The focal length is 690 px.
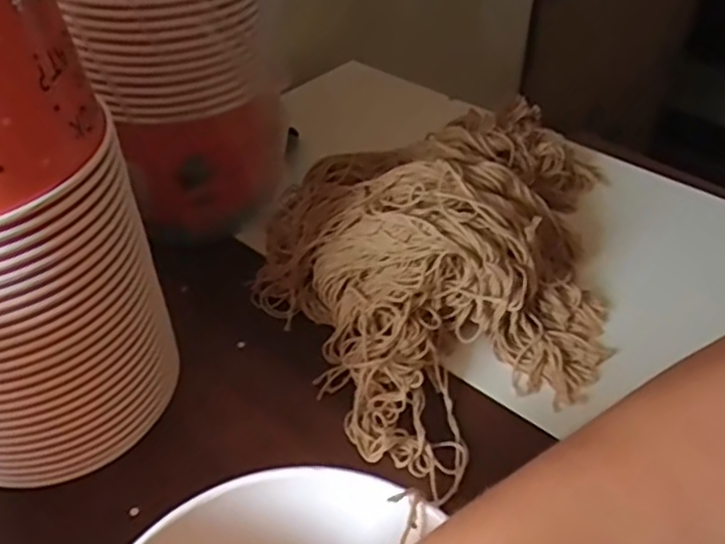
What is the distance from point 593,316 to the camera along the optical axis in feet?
1.774

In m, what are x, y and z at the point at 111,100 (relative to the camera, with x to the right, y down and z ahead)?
(-0.180, -0.123, 0.497)

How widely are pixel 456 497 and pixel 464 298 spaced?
0.141 metres

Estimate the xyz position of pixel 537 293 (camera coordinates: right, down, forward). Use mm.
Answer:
(133, 16, 528)

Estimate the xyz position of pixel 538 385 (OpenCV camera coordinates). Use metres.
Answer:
(0.125, 0.081, 0.494)

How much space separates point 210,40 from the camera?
1.562 feet

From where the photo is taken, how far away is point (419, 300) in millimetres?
488

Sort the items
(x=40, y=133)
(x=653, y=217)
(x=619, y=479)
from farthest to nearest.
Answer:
1. (x=653, y=217)
2. (x=40, y=133)
3. (x=619, y=479)

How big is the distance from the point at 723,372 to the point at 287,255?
1.231ft

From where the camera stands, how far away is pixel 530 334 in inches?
20.43

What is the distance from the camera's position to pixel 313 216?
546 mm

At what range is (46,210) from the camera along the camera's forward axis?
1.130ft

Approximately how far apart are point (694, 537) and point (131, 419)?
347 mm

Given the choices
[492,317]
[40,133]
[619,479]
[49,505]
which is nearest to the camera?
[619,479]

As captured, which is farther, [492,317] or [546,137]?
[546,137]

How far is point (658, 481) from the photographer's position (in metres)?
0.207

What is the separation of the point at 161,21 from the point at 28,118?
175 mm

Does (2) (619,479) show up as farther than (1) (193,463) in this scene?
No

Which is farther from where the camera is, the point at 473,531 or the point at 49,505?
the point at 49,505

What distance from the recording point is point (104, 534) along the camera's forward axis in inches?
16.56

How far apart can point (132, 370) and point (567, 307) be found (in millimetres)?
322

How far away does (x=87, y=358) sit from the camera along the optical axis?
41.9 centimetres

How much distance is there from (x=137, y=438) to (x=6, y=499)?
0.280 ft
